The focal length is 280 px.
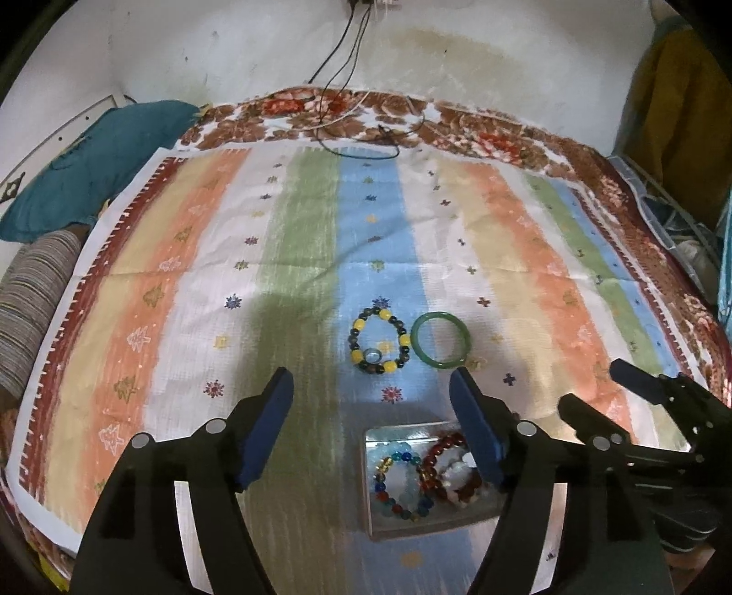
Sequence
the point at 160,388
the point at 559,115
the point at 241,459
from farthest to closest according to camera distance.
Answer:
the point at 559,115, the point at 160,388, the point at 241,459

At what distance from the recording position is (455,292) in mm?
368

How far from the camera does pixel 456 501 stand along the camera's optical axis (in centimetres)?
20.7

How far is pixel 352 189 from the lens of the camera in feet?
1.61

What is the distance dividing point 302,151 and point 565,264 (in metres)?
0.61

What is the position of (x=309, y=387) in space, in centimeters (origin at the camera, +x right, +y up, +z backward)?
(-6.2, -8.6, -27.1)

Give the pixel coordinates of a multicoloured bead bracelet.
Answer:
[397,484]

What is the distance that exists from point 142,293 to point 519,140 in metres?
1.07

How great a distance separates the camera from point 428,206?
48.4 centimetres

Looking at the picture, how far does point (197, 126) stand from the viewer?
1.980 feet

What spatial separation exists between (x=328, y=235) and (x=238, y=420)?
36.2cm

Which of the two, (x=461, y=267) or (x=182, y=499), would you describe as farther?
(x=461, y=267)

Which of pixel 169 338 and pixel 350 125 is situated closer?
pixel 169 338

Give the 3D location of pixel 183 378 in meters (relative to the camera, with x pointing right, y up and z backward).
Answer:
(-0.205, -0.083, -0.250)

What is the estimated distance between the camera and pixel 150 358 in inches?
10.01

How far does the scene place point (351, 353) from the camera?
0.30 m

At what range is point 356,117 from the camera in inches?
27.47

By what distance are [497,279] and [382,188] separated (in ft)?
0.89
